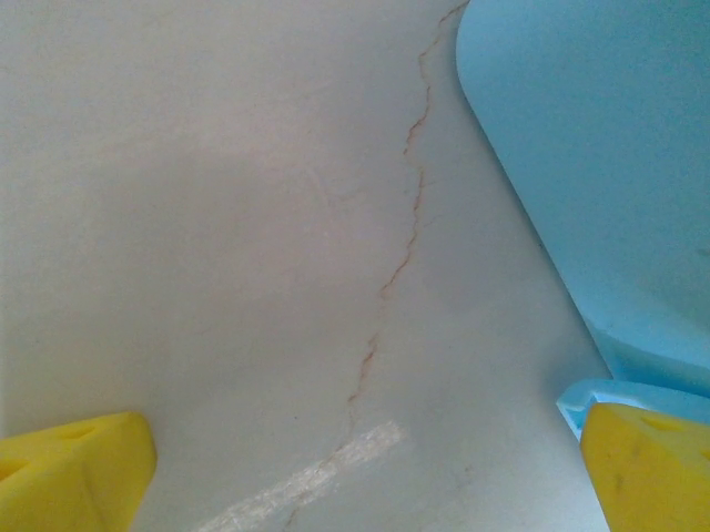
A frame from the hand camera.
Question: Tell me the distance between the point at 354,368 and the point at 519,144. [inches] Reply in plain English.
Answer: A string stretched from the point at 354,368 to the point at 519,144 would measure 2.7 inches.

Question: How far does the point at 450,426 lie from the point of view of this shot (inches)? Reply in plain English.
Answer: From the viewpoint of this photo, the point at 450,426 is 4.7 inches away.

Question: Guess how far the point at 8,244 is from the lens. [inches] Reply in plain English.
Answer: Relative to the camera, the point at 8,244 sits at a depth of 3.1 inches.

